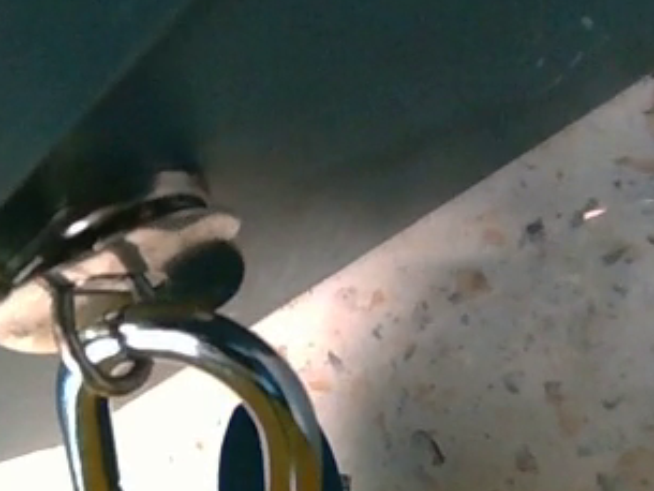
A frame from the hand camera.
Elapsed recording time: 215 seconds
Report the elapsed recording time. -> 215 seconds
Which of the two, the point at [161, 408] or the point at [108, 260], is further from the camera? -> point at [161, 408]
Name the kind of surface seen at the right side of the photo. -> A pale speckled stone-like surface
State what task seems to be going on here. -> Handling a padlock on a hasp or latch
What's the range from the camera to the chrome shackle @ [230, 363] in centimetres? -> 7.3
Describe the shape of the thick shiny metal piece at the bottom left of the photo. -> A curved U-shaped loop
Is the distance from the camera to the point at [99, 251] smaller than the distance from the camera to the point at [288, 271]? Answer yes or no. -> yes
